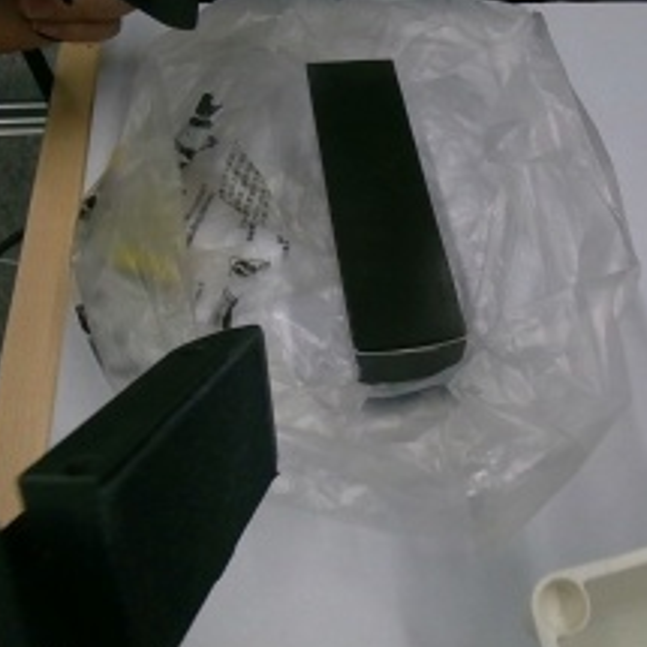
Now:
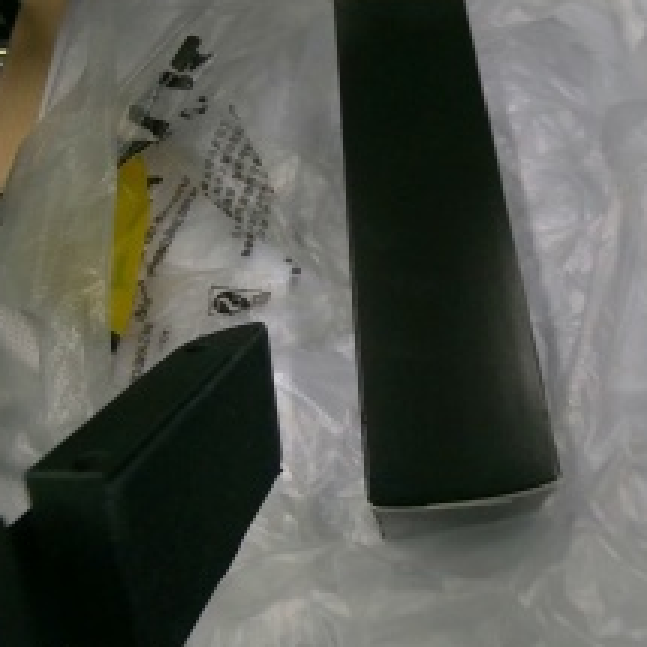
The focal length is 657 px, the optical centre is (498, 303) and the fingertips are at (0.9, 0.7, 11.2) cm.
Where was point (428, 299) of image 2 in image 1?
[384, 241]
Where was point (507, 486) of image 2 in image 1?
[437, 338]
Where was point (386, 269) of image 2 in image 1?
[360, 227]
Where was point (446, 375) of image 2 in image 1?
[397, 281]
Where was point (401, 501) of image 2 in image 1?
[376, 348]
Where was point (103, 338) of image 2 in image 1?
[171, 286]
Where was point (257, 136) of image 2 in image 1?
[253, 159]
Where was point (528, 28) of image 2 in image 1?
[438, 82]
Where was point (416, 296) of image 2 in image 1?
[376, 239]
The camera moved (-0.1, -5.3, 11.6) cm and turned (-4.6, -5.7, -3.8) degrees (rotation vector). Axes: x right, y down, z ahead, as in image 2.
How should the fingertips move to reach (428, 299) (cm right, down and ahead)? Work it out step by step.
In image 1: (384, 241)
Lens distortion: small
With the camera's turn undone = (384, 241) rotated by (4.6, 5.7, 3.8) degrees = (456, 183)
Disparity in y = 183 - 299 = -116 px
Pixels from centre = 183 - 303 = -120 px
Depth = (focal length * move down - pixels from centre * move ahead) / disparity = (657 * (-5.3) - (-120) * 11.6) / (-116) = (-3482.1 - (-1392)) / (-116) = -2090.1 / (-116) = 18.0 cm
Right of the camera = (x - centre x) * depth / focal length = (428 - 498) * 18.0 / 657 = -1.9 cm
Down from the camera = (y - centre y) * depth / focal length = (299 - 303) * 18.0 / 657 = -0.1 cm
Offset = (right, down, depth) - fingertips = (-1.9, -0.1, 18.0) - (0.9, 0.7, 11.2) = (-2.8, -0.8, 6.8) cm
Between the fingers? no
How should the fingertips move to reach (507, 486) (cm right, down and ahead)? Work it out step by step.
In image 1: (437, 338)
Lens distortion: small
With the camera's turn undone = (437, 338) rotated by (4.6, 5.7, 3.8) degrees = (502, 283)
Disparity in y = 283 - 486 = -203 px
Pixels from centre = 283 - 303 = -20 px
Depth = (focal length * move down - pixels from centre * move ahead) / disparity = (657 * (-5.3) - (-20) * 11.6) / (-203) = (-3482.1 - (-232)) / (-203) = -3250.1 / (-203) = 16.0 cm
Right of the camera = (x - centre x) * depth / focal length = (507 - 498) * 16.0 / 657 = 0.2 cm
Down from the camera = (y - centre y) * depth / focal length = (486 - 303) * 16.0 / 657 = 4.5 cm
Offset = (right, down, depth) - fingertips = (0.2, 4.5, 16.0) - (0.9, 0.7, 11.2) = (-0.7, 3.8, 4.8) cm
Between the fingers? no
